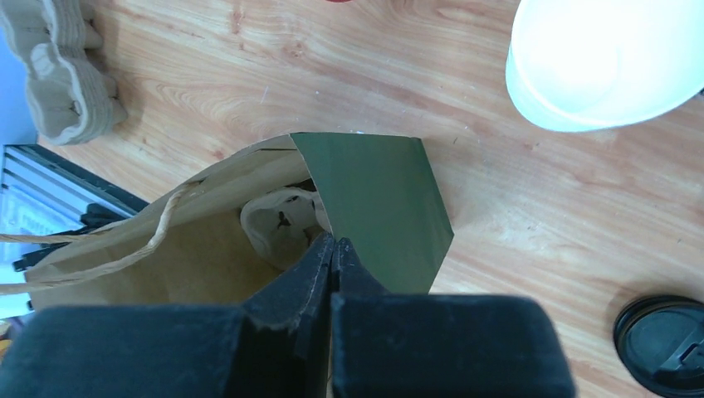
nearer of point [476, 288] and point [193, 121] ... point [476, 288]
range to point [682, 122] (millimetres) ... 314
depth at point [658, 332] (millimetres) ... 324
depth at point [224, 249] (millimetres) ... 331
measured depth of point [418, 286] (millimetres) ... 227
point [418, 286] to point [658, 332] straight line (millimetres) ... 268
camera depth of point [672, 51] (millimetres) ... 156
